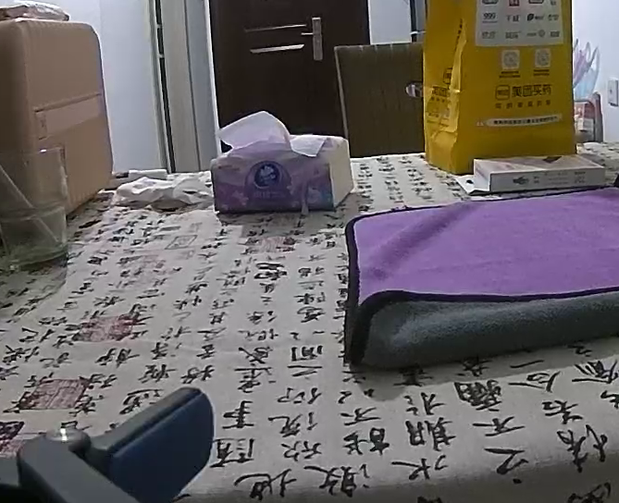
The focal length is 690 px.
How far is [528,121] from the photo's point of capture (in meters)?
0.803

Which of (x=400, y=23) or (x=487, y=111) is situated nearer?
(x=487, y=111)

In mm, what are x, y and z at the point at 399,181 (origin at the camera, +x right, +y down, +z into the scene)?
(106, -83, 813)

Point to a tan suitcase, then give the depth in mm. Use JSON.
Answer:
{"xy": [37, 108], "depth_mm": 672}

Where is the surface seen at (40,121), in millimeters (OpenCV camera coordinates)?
(-284, -130, 673)

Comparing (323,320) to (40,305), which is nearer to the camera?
(323,320)

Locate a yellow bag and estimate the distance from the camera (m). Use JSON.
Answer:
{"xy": [498, 48], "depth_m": 0.765}

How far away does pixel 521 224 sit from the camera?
1.878 feet

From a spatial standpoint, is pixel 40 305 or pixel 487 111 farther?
pixel 487 111

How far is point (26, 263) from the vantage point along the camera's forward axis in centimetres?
61.1

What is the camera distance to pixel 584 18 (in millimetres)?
2333

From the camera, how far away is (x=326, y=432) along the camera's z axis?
0.991 ft

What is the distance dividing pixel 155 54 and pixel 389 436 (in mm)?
3863

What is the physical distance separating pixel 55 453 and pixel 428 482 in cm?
19.6

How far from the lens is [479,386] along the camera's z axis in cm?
32.6

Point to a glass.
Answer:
(32, 201)

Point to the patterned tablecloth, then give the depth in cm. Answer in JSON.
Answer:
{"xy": [162, 349], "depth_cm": 41.2}

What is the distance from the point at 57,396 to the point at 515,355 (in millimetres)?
250

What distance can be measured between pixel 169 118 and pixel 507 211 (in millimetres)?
3833

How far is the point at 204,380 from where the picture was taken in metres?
0.365

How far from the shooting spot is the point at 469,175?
78.8cm
